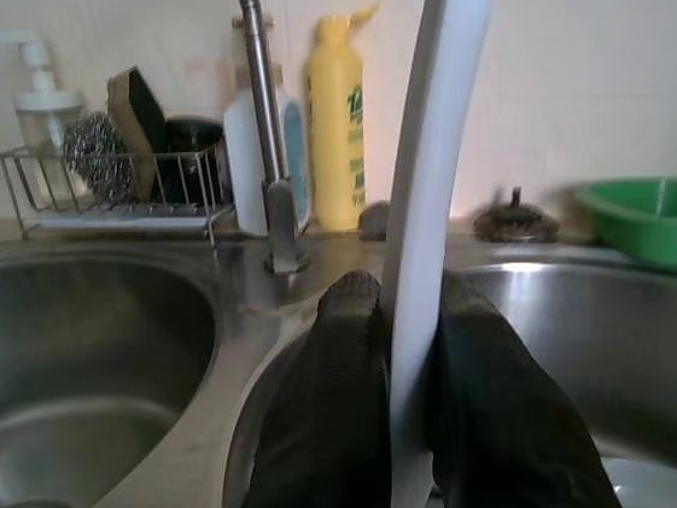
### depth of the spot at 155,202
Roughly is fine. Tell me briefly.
18in or so.

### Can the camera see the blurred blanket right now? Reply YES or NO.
NO.

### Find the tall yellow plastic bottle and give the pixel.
336,122

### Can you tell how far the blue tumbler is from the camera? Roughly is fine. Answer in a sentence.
There isn't a blue tumbler in this view.

